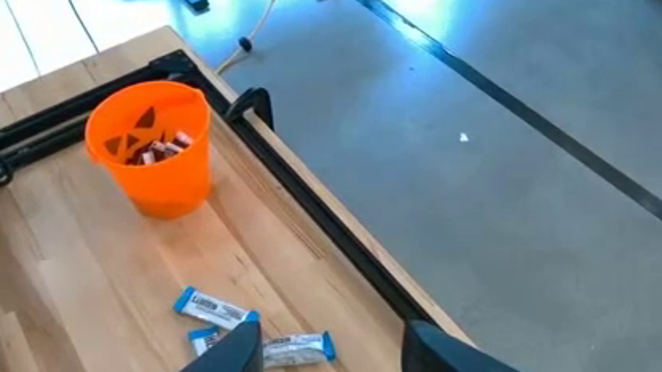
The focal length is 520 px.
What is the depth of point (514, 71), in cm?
213.1
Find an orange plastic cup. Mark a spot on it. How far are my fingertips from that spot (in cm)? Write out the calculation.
Where the fingertips would meet: at (341, 341), depth ~ 10.9 cm
Orange plastic cup: at (158, 109), depth ~ 67.4 cm
Forward = object depth - fingertip depth = 67.4 - 10.9 = 56.5 cm
Right of the fingertips ~ -18.4 cm
Down from the fingertips ~ -20.7 cm
Distance = sqrt(forward**2 + right**2 + down**2) = sqrt(56.5**2 + (-18.4)**2 + (-20.7)**2) = 62.9 cm
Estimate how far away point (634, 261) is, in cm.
160.6
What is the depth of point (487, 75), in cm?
212.6
